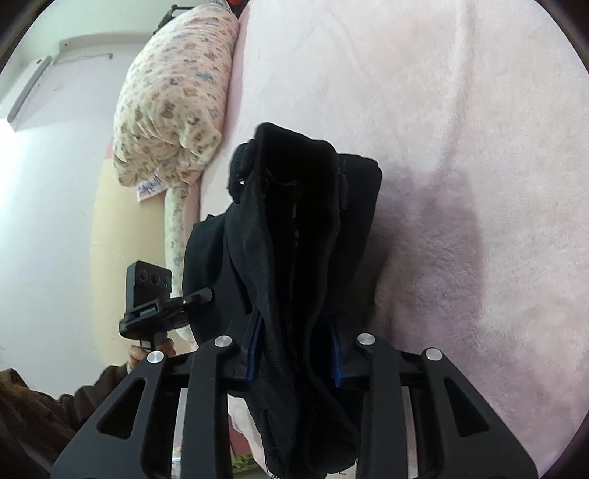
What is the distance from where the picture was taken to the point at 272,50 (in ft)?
0.93

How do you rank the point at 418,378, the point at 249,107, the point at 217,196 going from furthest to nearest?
1. the point at 217,196
2. the point at 249,107
3. the point at 418,378

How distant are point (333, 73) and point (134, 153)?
0.58 m

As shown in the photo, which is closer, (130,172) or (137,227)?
(130,172)

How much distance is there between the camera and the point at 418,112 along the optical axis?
0.10 metres

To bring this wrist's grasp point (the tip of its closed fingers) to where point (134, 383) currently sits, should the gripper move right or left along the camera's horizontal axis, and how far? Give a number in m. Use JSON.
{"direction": "left", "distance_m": 0.056}

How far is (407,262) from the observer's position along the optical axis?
118 millimetres

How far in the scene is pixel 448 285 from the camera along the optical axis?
9.4 cm

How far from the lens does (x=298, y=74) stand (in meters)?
0.22

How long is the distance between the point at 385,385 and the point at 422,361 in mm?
22

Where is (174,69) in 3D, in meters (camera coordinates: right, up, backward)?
(-0.286, 0.408, -0.368)

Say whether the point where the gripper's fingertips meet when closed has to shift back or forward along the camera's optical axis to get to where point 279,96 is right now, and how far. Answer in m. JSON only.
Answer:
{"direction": "forward", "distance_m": 0.130}

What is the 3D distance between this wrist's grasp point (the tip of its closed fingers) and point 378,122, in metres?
0.13

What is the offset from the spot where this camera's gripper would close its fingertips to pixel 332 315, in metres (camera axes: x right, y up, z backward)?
(0.016, 0.002, 0.030)

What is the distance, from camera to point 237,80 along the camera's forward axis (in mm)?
434

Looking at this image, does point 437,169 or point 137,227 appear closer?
point 437,169

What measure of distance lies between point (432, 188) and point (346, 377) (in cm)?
10.1

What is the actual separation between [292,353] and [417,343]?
74 millimetres

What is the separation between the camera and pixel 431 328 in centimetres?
10.0

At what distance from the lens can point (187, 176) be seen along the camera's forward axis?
663 mm

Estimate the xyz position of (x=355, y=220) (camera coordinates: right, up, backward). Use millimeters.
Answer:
(32, 10, -114)

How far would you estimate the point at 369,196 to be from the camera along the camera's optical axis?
11.7 cm

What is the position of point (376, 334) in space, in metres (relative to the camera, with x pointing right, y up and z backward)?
(0.053, -0.061, -0.131)

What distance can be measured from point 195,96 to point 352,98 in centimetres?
40.5

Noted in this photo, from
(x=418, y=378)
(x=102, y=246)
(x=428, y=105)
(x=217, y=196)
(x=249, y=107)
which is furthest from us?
(x=102, y=246)

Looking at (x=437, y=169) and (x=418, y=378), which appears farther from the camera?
(x=437, y=169)

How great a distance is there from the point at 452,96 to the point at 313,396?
0.553ft
